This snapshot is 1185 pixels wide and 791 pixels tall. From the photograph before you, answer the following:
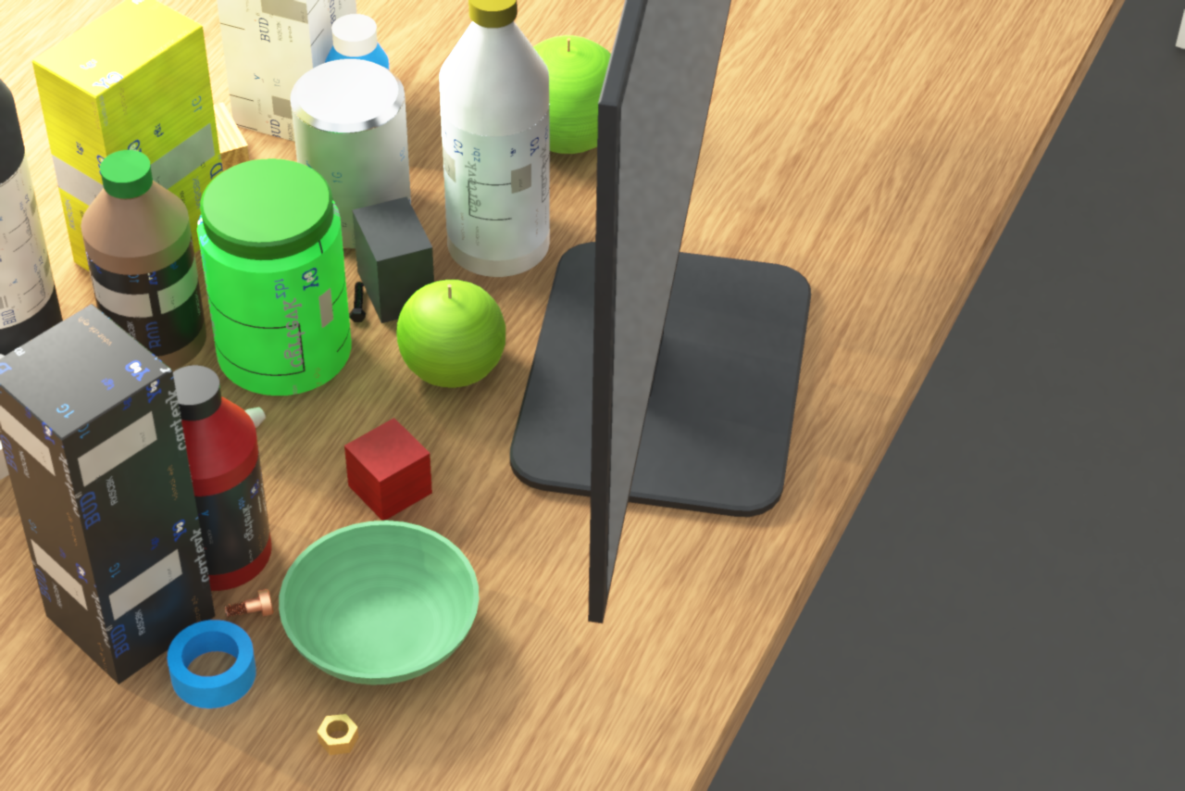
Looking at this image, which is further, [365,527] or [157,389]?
[365,527]

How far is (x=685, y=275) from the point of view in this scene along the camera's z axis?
150.7 centimetres

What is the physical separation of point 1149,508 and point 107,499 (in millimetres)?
1670

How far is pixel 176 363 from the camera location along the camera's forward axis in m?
1.453

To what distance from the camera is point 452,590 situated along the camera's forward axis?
4.319ft

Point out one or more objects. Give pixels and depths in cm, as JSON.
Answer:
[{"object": "jar", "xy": [275, 276], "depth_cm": 135.8}]

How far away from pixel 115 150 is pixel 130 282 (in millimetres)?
86

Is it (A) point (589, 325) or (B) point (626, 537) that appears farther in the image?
(A) point (589, 325)

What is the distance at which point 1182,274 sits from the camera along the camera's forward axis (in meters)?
2.866

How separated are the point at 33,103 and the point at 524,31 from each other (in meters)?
0.363

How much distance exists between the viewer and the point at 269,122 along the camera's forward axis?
160.6 cm

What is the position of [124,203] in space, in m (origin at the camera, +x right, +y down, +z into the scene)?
(-0.283, -0.116, 1.371)

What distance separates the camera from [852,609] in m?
2.491

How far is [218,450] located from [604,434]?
10.91 inches

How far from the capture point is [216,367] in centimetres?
145.7

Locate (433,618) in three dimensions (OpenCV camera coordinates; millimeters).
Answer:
(-92, 129, 1315)

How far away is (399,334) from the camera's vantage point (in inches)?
56.05

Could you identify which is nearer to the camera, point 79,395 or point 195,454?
point 79,395
